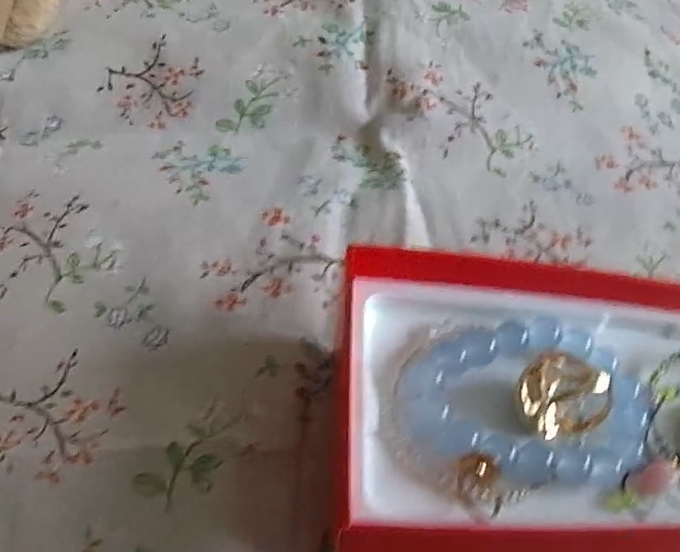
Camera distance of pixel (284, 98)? Its depth is about 326 mm.
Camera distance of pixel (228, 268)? Its depth is about 251 mm.
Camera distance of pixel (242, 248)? Its depth is about 257 mm.
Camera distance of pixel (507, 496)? Its depth is about 164 mm.
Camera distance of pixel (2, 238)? Its depth is about 261 mm.
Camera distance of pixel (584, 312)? Its depth is about 207 mm.
